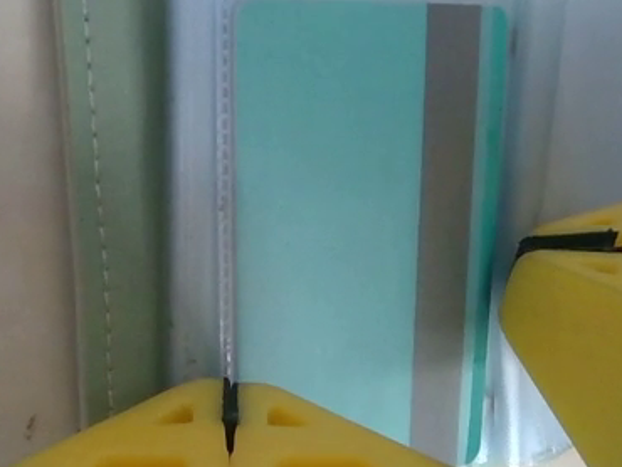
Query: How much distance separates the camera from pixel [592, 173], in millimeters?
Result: 143 millimeters
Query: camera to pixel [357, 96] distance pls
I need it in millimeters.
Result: 101 millimeters
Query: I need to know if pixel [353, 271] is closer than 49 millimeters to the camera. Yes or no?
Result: No
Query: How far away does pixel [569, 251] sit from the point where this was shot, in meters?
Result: 0.124 meters
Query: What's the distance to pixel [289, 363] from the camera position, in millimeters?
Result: 105 millimeters
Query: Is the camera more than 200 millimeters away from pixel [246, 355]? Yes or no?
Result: No
